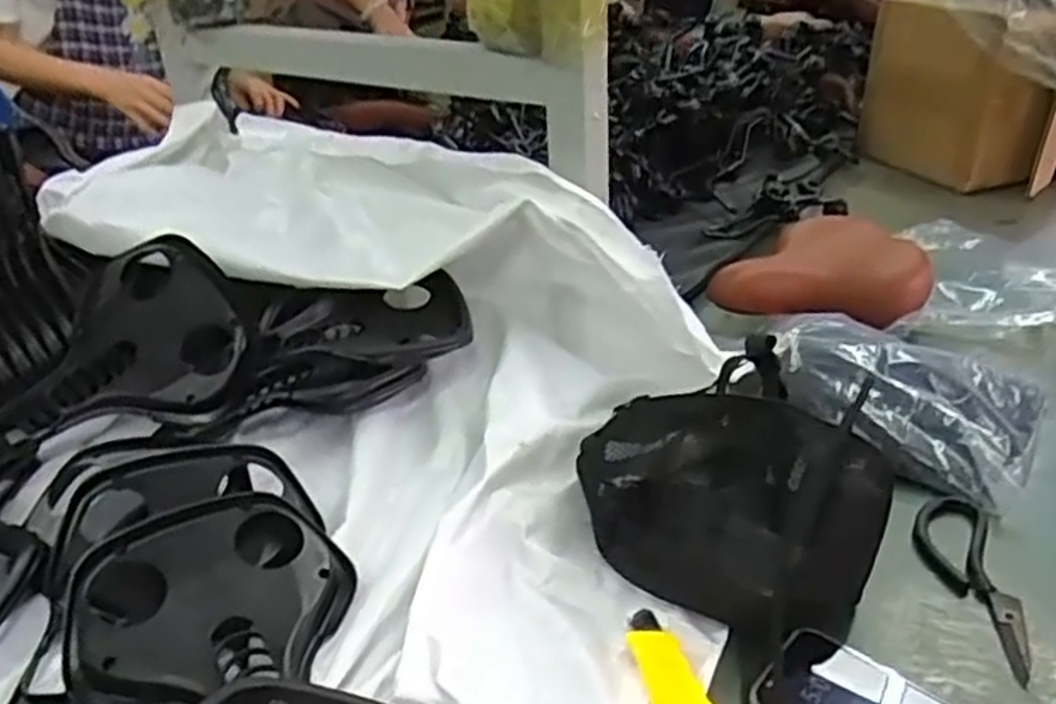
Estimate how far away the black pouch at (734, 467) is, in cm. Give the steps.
Edge pixels: (577, 477), (894, 477)
Actual size ≈ 22.4 cm
Apparent size = 894 - 577 = 317 px
Focal length ≈ 840 px
Depth = focal length · actual size / apparent size = 840 · 22.4 / 317 = 59.4 cm
